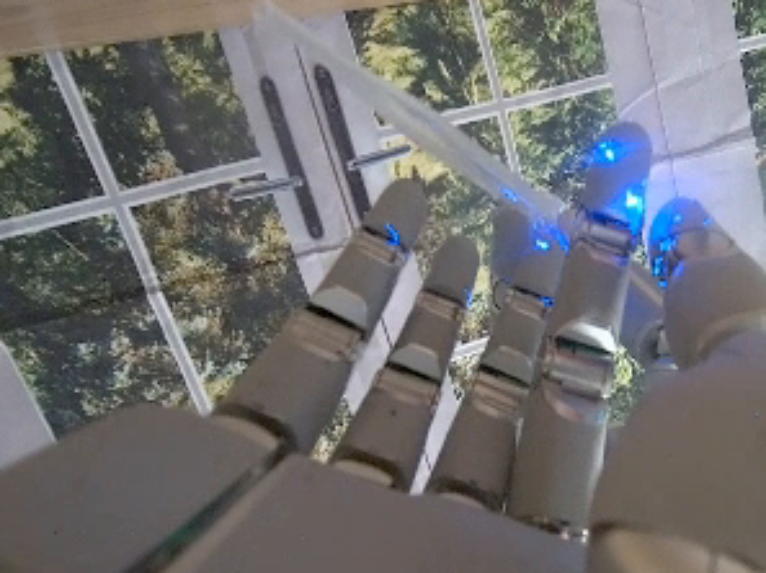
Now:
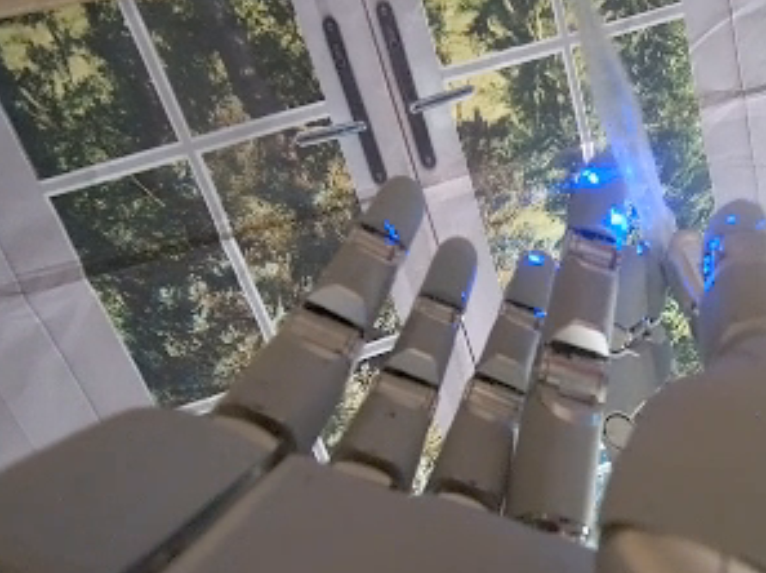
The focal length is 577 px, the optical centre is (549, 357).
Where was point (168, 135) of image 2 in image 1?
[95, 189]
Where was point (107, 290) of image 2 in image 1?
[19, 346]
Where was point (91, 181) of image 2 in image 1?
[8, 234]
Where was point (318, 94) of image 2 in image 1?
[253, 150]
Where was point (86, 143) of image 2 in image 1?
[4, 195]
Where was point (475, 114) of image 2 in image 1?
[413, 172]
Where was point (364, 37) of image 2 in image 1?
[302, 98]
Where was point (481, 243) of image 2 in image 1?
hidden
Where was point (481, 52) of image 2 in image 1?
[418, 114]
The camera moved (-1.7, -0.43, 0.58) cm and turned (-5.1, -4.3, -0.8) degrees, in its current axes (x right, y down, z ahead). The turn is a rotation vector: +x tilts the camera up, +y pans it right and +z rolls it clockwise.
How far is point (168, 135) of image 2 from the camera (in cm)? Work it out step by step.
Same point in image 1: (95, 189)
Lens distortion: small, but non-square pixels can throw off triangulation
Depth ≈ 47.0 cm
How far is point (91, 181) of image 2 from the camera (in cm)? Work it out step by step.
Same point in image 1: (8, 234)
Lens distortion: small, but non-square pixels can throw off triangulation
Depth ≈ 46.7 cm
